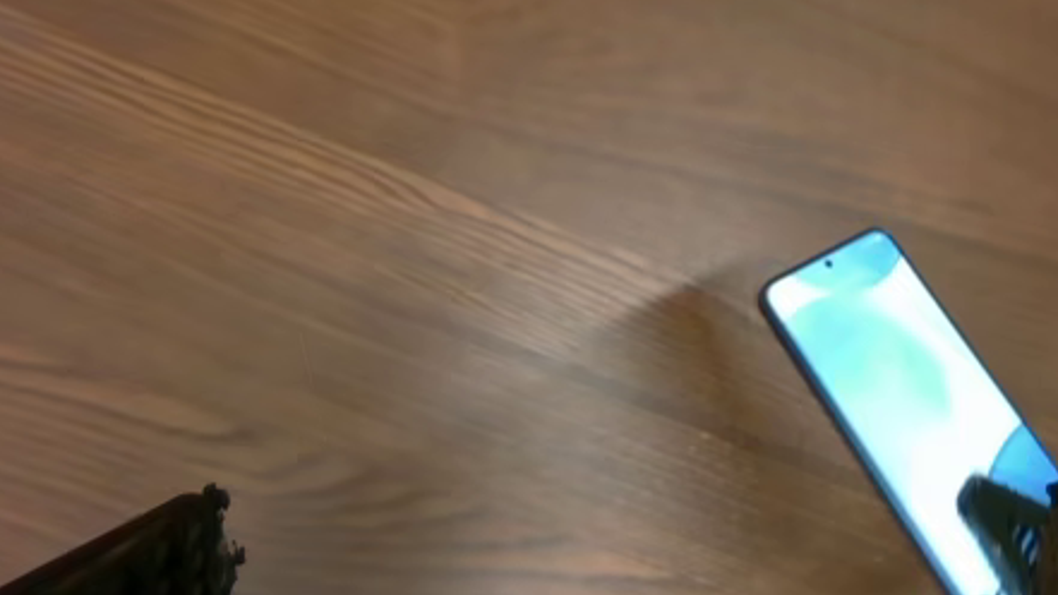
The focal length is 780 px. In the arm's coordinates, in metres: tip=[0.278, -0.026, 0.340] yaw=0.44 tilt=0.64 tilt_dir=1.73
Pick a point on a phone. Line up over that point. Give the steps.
Phone: at (905, 387)
Going straight down, the gripper lands at: (476, 423)
Offset right in the image ≈ 0.160 m
Offset up in the image ≈ 0.021 m
Image right, in the arm's axes = (cos(yaw), sin(yaw)) = (cos(0.44), sin(0.44)) = (0.905, 0.426)
Image up, in the arm's axes = (-sin(yaw), cos(yaw)) = (-0.426, 0.905)
Move = offset right · image right + offset up · image up = 0.160 · (0.905, 0.426) + 0.021 · (-0.426, 0.905) = (0.136, 0.087) m
Target = tip + move = (0.278, -0.026) + (0.136, 0.087) = (0.414, 0.061) m
Length of the move = √(0.136² + 0.087²) = 0.161 m
Lined up before the move (within 0.02 m)? 0.161 ≥ 0.02, so no
